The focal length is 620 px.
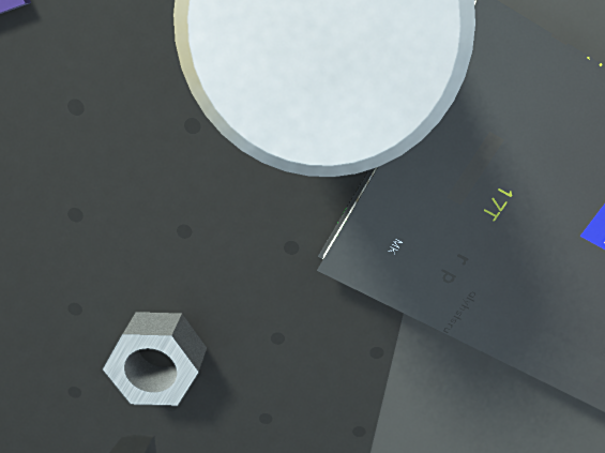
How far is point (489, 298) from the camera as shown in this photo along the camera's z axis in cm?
27.2

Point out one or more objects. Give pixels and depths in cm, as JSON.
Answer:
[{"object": "can", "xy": [324, 45], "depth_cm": 13.3}, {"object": "book", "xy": [550, 226], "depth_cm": 25.8}, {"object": "nut", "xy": [150, 376], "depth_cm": 30.5}]

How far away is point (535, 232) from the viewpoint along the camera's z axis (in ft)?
0.851

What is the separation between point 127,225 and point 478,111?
161 mm

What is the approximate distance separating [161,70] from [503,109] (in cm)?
14.0

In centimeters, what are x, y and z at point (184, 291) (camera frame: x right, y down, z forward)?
(-5.6, 3.1, 29.7)

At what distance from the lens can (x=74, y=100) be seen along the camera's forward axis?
10.44 inches

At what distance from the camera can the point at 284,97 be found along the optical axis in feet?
0.452

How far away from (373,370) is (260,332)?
59 mm

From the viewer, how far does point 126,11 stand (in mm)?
250

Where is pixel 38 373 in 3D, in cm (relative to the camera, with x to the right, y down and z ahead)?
(-13.4, 7.4, 31.9)

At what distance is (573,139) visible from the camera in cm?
24.4

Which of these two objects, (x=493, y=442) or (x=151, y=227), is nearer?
(x=151, y=227)

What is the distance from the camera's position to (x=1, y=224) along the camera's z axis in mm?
289

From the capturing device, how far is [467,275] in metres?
0.269

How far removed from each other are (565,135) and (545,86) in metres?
0.022
